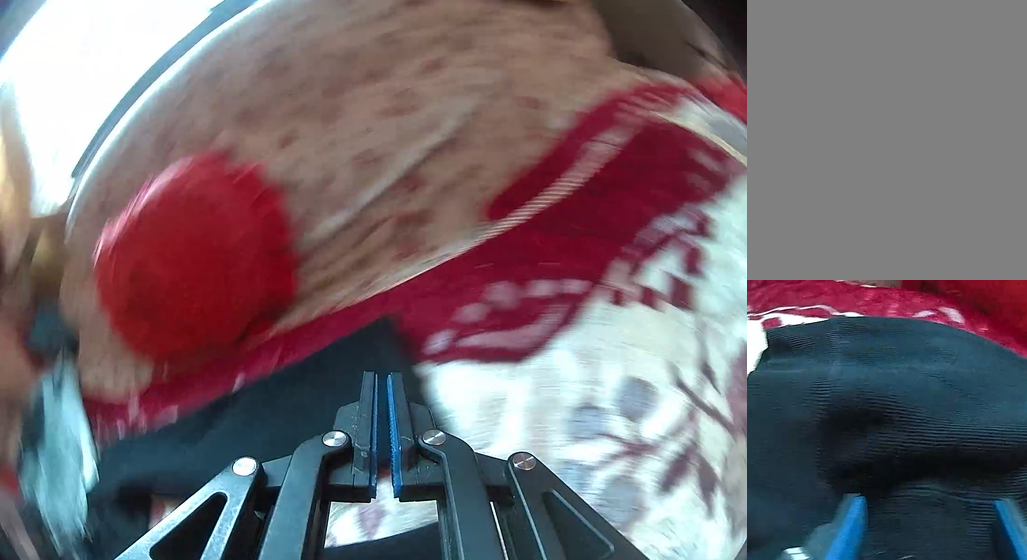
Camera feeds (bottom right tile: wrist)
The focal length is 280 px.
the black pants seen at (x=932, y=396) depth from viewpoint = 5.4 in.
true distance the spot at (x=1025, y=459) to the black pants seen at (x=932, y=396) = 2.3 in.
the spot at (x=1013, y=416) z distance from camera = 5.4 in.
